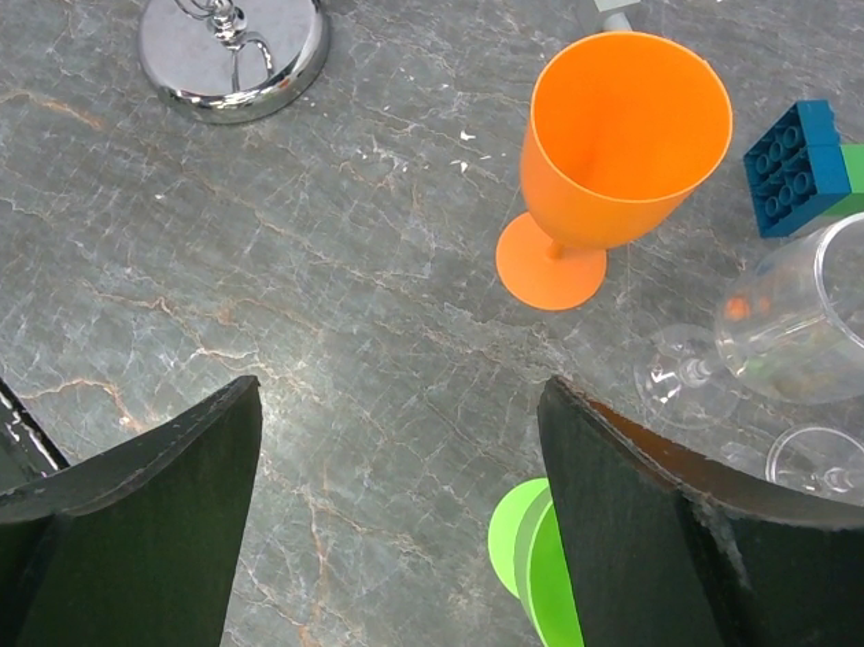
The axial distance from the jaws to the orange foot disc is 19cm.
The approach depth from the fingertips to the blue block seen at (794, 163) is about 22cm.
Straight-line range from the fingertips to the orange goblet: 22cm.
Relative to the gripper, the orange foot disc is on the right.
